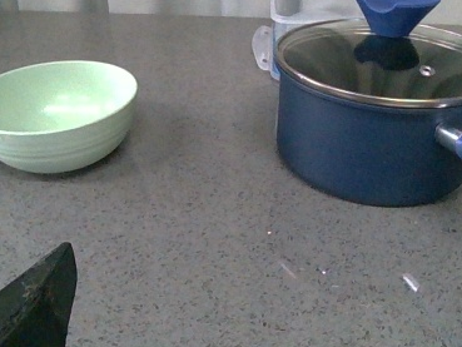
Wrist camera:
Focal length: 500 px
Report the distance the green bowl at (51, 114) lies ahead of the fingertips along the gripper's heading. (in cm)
33
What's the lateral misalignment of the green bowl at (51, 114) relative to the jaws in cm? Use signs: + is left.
+17
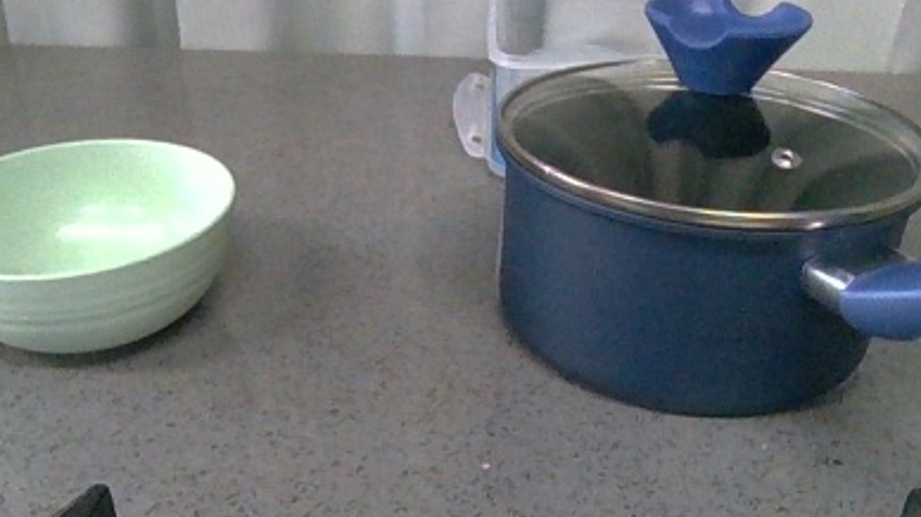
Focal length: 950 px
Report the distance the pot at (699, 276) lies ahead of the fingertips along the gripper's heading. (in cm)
21
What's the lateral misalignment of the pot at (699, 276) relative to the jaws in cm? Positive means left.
-9
